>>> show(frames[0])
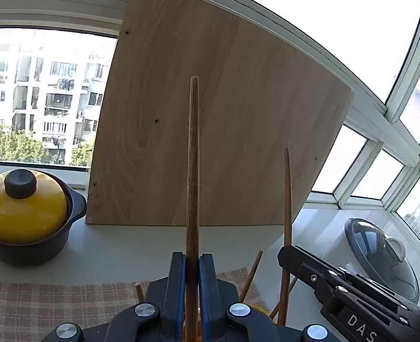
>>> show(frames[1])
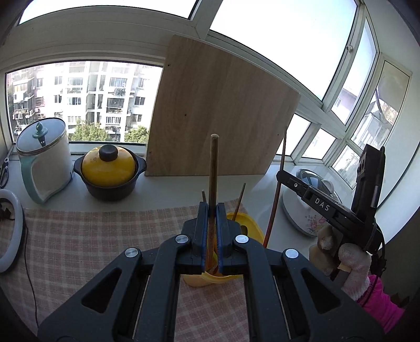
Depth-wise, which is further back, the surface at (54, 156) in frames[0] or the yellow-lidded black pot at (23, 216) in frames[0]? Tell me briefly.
It's the surface at (54, 156) in frames[0].
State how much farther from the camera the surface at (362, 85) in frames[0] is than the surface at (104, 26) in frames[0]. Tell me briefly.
by 36 cm
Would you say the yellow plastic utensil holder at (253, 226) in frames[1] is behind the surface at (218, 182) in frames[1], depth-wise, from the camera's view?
Nope
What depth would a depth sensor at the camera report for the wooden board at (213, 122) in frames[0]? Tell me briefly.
Looks like 43 cm.
